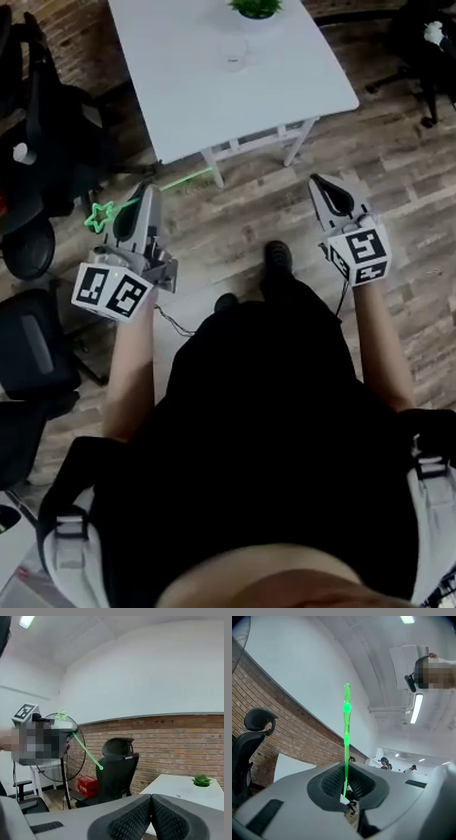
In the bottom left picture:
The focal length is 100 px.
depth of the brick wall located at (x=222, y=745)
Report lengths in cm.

~57.3 centimetres

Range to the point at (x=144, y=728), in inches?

~47.5 inches

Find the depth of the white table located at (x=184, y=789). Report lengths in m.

~0.511 metres

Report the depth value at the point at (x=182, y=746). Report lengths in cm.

~85.6 centimetres

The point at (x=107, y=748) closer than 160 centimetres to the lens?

Yes

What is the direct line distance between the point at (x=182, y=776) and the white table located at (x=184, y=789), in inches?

~14.0 inches

